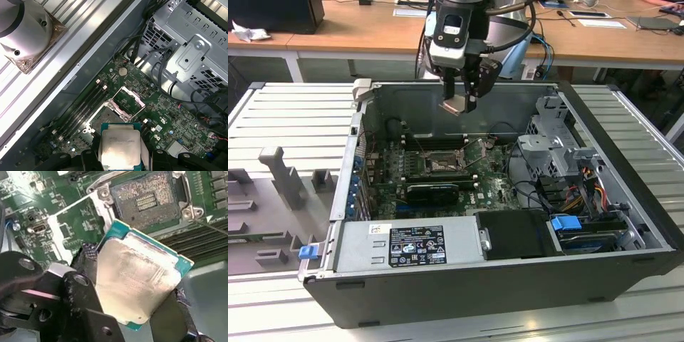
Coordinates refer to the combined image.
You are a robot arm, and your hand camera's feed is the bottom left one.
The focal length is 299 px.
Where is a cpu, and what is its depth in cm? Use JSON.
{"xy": [139, 279], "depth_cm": 14.6}
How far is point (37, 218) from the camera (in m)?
0.304
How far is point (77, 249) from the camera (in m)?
0.324
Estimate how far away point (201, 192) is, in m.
0.285
